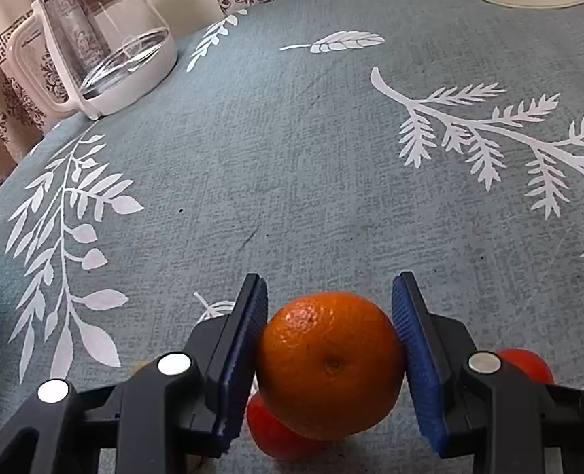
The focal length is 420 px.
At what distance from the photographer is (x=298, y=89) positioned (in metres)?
0.302

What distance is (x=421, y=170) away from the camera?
0.202 metres

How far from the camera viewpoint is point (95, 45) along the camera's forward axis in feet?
1.456

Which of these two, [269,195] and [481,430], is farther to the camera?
[269,195]

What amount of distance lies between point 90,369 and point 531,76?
0.308 meters

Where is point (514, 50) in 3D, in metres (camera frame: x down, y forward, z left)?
(-0.123, 0.234, -0.150)

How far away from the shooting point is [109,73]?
18.32 inches

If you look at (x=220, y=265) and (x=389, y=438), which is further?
(x=220, y=265)

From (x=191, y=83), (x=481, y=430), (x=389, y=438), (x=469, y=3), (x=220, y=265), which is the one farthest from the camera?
(x=191, y=83)

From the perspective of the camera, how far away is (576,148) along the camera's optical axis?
16.6 centimetres

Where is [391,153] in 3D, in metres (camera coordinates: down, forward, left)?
(-0.045, 0.219, -0.054)

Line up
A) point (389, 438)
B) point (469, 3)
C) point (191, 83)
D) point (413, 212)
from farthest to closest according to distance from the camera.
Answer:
1. point (191, 83)
2. point (469, 3)
3. point (413, 212)
4. point (389, 438)

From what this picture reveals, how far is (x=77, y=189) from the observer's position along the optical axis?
35.1 centimetres

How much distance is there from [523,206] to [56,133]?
560 millimetres

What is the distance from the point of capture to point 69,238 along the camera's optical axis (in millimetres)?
306

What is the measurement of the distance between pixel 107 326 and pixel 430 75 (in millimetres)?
255

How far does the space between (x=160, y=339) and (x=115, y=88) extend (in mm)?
367

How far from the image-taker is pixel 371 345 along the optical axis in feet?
0.310

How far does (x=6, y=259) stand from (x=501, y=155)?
40.3 centimetres

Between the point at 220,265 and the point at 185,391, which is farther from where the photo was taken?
the point at 220,265

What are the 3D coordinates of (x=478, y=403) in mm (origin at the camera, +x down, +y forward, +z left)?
(33, 70, -34)

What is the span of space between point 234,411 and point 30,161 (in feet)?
1.706

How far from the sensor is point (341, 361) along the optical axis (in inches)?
3.65
